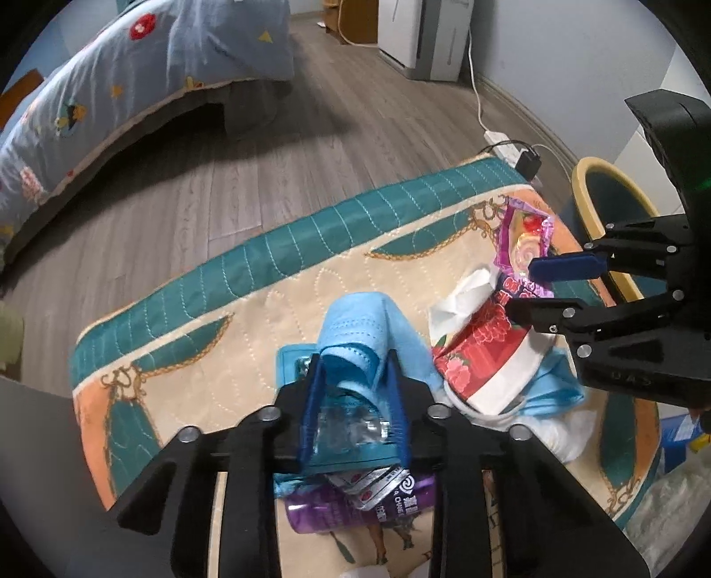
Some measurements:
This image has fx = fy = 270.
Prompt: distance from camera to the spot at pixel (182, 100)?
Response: About 45cm

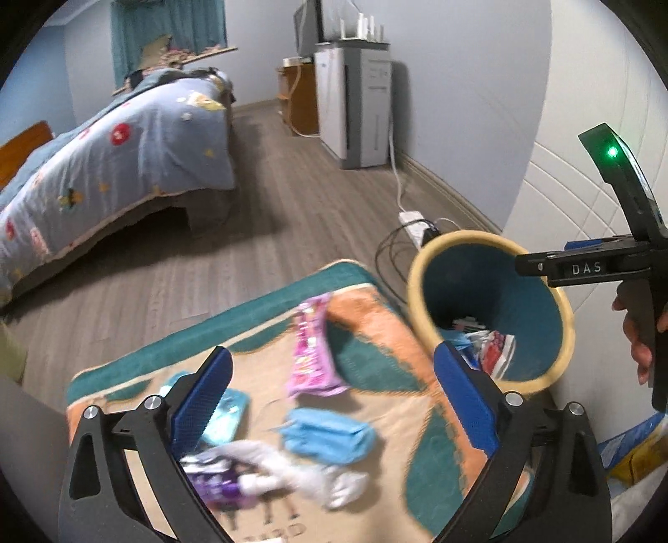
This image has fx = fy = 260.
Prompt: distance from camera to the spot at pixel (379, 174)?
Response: About 106cm

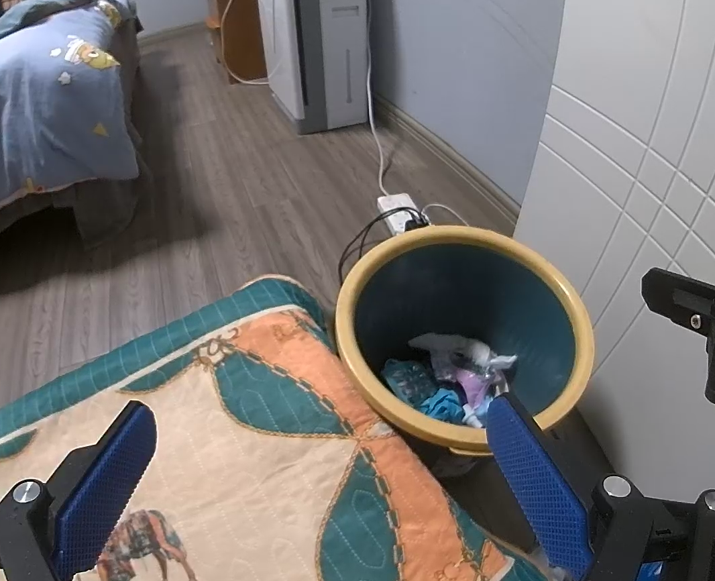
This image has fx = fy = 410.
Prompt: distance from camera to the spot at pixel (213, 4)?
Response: About 137cm

